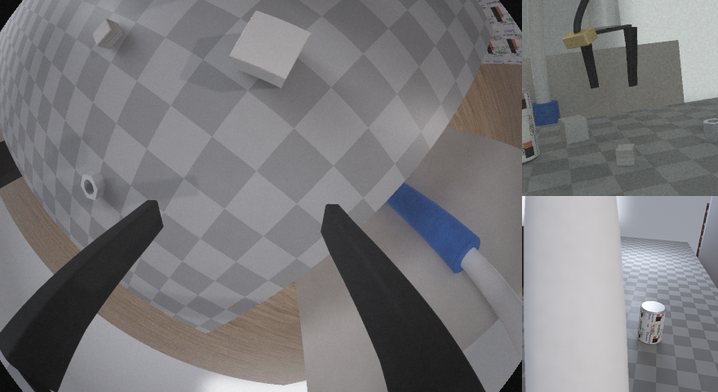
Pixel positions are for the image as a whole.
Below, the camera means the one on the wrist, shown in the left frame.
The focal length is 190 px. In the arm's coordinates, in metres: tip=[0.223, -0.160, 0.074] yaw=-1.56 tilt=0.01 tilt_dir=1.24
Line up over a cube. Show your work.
Cube: pixel (268, 48)
Where the gripper would land: (249, 173)
Offset right in the picture ≈ 0.016 m
Offset up in the picture ≈ 0.100 m
Picture right, in the arm's axes = (cos(yaw), sin(yaw)) = (cos(-1.56), sin(-1.56)) = (0.011, -1.000)
Picture up, in the arm's axes = (-sin(yaw), cos(yaw)) = (1.000, 0.011)
Move = offset right * picture right + offset up * picture up = 0.016 * (0.011, -1.000) + 0.100 * (1.000, 0.011) = (0.100, -0.015) m
Goal = tip + move = (0.223, -0.160) + (0.100, -0.015) = (0.323, -0.175) m
Distance to move = sqrt(0.100^2 + (-0.015)^2) = 0.101 m
Lined up to begin with (within 0.02 m)? 0.101 >= 0.02, so no
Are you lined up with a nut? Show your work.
Nut: pixel (97, 183)
Where the gripper would land: (249, 173)
Offset right in the picture ≈ -0.187 m
Offset up in the picture ≈ -0.004 m
Picture right, in the arm's axes = (cos(yaw), sin(yaw)) = (cos(-1.56), sin(-1.56)) = (0.011, -1.000)
Picture up, in the arm's axes = (-sin(yaw), cos(yaw)) = (1.000, 0.011)
Move = offset right * picture right + offset up * picture up = -0.187 * (0.011, -1.000) + (-0.004) * (1.000, 0.011) = (-0.006, 0.187) m
Goal = tip + move = (0.223, -0.160) + (-0.006, 0.187) = (0.217, 0.027) m
Distance to move = sqrt((-0.006)^2 + 0.187^2) = 0.187 m
Lined up (within 0.02 m)? 0.187 >= 0.02, so no
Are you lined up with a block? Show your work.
Block: pixel (112, 39)
Where the gripper would land: (249, 173)
Offset right in the picture ≈ -0.145 m
Offset up in the picture ≈ 0.157 m
Picture right, in the arm's axes = (cos(yaw), sin(yaw)) = (cos(-1.56), sin(-1.56)) = (0.011, -1.000)
Picture up, in the arm's axes = (-sin(yaw), cos(yaw)) = (1.000, 0.011)
Move = offset right * picture right + offset up * picture up = -0.145 * (0.011, -1.000) + 0.157 * (1.000, 0.011) = (0.155, 0.147) m
Goal = tip + move = (0.223, -0.160) + (0.155, 0.147) = (0.378, -0.013) m
Distance to move = sqrt(0.155^2 + 0.147^2) = 0.214 m
Lined up (within 0.02 m)? 0.214 >= 0.02, so no
